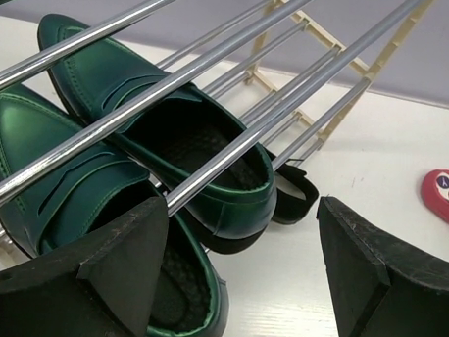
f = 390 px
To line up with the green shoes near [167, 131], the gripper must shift left.
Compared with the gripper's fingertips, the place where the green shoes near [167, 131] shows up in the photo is higher.
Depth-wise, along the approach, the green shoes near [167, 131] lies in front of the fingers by 147mm.
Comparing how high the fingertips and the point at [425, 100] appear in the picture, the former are lower.
